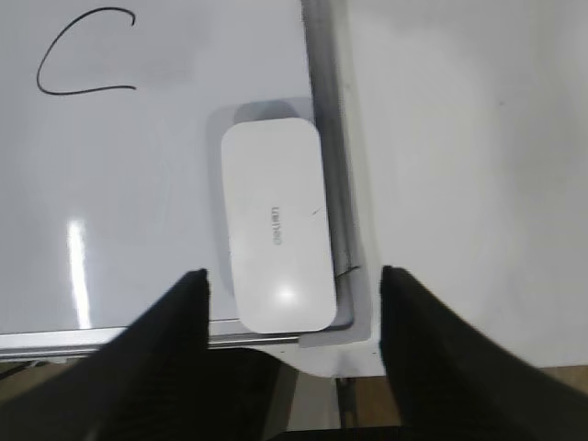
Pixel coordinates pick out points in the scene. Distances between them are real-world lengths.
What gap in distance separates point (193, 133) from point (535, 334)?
265 millimetres

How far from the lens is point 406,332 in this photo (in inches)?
3.80

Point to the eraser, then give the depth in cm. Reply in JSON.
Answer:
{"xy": [276, 224], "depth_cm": 27.2}

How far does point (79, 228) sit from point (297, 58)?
19.2 cm

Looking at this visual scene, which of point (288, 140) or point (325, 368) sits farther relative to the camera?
point (325, 368)

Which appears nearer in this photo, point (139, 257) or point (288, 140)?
point (288, 140)

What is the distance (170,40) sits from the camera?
0.308 metres

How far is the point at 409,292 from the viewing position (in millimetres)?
101

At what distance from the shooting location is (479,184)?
0.301m

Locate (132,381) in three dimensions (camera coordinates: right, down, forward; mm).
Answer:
(-26, 28, 71)

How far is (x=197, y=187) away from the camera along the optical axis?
12.20 inches

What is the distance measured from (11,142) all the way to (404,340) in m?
0.327

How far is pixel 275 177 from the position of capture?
27.4 centimetres

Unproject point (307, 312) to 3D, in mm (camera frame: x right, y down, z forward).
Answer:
(7, 67, 275)

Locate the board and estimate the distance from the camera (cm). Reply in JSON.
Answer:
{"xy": [459, 164], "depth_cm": 30.2}

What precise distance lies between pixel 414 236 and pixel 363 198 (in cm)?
4.3

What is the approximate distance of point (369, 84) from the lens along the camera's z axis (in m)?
0.306

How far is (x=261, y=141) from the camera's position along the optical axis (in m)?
0.278
